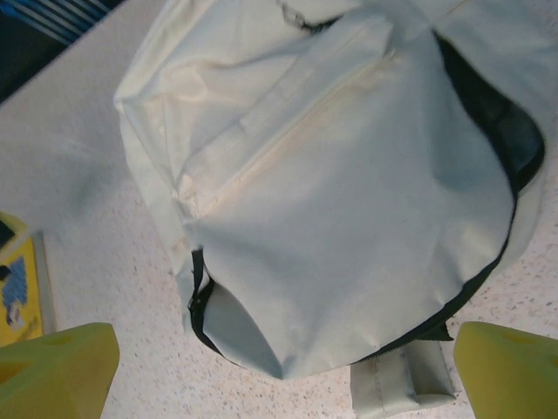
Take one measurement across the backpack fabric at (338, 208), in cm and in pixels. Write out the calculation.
True span ~ 36.9 cm
Edges: (149, 208), (537, 208)
Span in the image = 537 - 149 = 388 px
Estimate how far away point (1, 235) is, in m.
0.318
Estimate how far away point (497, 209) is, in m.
0.187
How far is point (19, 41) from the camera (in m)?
0.575
